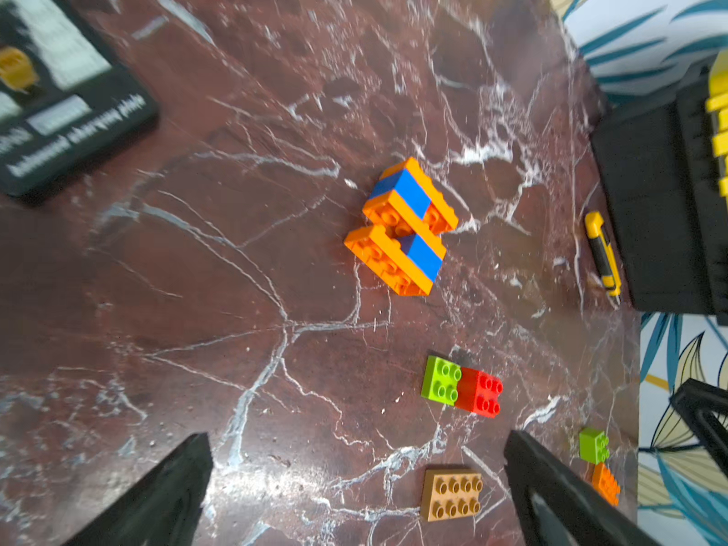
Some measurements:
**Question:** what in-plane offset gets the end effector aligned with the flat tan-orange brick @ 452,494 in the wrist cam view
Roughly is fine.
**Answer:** Right by 3 inches, down by 7 inches.

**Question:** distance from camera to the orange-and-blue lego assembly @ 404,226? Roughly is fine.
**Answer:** 9 inches.

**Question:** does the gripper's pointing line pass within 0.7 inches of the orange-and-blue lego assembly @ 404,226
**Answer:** No.

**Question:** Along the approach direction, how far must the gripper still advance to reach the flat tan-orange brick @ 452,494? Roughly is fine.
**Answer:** 3 inches.

